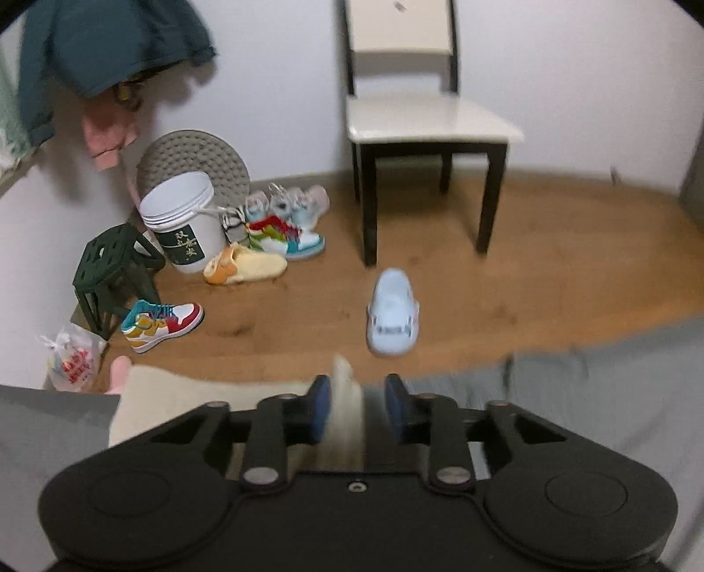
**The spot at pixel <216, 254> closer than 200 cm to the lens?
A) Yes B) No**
A

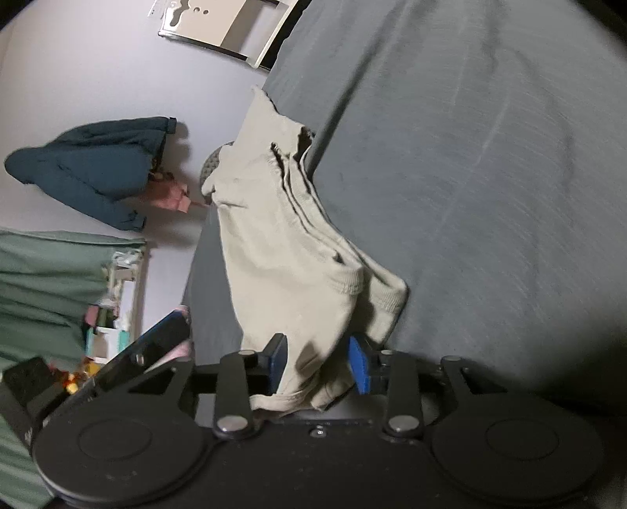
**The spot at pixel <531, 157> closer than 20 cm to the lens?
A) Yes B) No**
A

